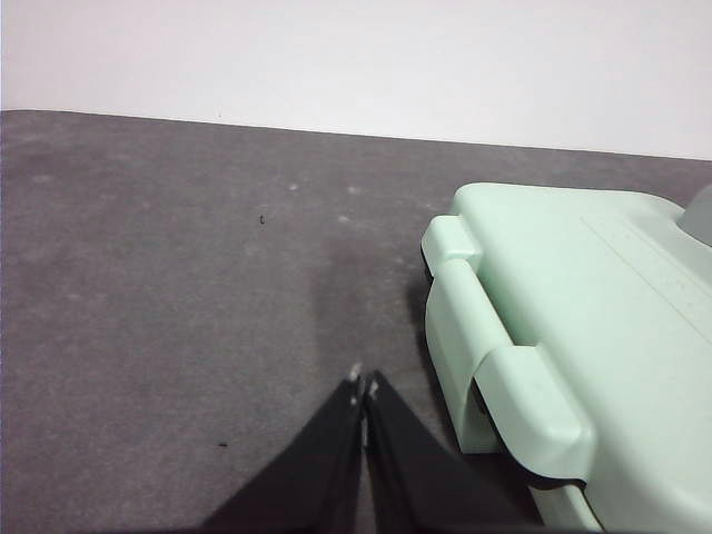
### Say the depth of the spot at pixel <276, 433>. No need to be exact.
Roughly 26cm.

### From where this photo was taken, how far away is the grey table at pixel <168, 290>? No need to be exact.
Looks like 35cm.

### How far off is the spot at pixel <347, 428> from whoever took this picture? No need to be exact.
9cm, roughly.

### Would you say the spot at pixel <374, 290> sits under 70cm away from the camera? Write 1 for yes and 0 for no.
1

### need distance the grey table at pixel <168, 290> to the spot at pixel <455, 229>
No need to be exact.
Around 20cm, point to point.

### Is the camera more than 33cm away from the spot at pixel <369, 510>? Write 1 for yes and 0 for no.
0

